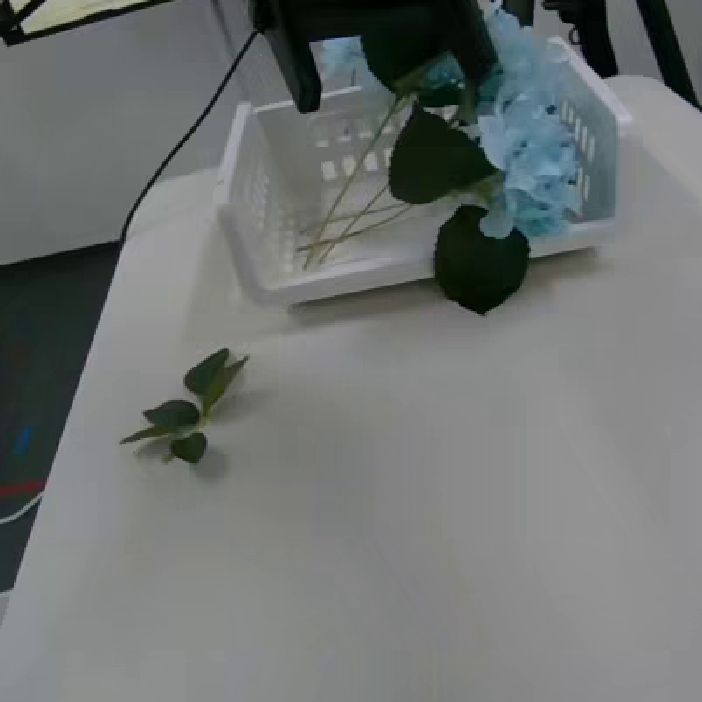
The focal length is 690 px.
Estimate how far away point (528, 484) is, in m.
0.46
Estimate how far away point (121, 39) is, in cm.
191.4
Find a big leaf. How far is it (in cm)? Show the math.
Pixel: (463, 264)
Edge pixels: (439, 236), (519, 287)
Size in the image = √((519 − 439)² + (287 − 236)²) = 95 px
True size ≈ 8.3 cm
Distance from the camera = focal length × true size ÷ size in the image = 690 × 8.3 ÷ 95 = 60.3 cm
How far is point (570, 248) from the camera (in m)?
0.62
